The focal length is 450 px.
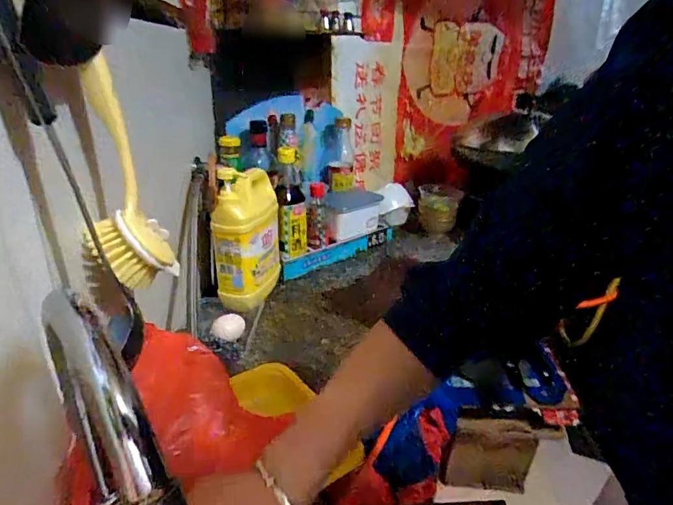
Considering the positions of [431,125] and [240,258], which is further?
[431,125]

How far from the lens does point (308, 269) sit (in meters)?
0.917

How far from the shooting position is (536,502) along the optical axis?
85.5 cm

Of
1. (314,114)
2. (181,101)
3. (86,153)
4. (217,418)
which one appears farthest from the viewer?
(314,114)

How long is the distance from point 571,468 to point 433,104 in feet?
3.195

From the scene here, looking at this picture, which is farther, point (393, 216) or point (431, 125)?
point (431, 125)

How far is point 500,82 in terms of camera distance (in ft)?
4.846

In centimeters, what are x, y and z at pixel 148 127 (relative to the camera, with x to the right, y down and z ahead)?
(-37.1, -24.6, 89.1)

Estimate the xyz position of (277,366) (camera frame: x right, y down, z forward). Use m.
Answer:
(-0.078, 0.151, 0.601)

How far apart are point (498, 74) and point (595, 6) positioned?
1.931 feet

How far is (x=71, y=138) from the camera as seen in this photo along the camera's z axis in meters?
0.364

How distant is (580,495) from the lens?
2.750 feet

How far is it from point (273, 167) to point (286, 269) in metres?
0.209

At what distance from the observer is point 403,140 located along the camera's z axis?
1.280 meters

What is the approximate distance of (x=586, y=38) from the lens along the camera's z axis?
67.31 inches

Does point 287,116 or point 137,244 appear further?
point 287,116

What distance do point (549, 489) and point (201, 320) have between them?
2.363ft

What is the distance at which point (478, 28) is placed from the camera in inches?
51.44

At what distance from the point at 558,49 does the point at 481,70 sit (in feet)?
1.512

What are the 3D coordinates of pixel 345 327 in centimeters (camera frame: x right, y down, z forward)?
(1.5, 12.5, 75.7)

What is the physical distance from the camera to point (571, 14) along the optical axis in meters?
1.623

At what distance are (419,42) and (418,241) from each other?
1.750ft

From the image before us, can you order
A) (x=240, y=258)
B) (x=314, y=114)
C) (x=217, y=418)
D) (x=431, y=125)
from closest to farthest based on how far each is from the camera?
(x=217, y=418) < (x=240, y=258) < (x=314, y=114) < (x=431, y=125)
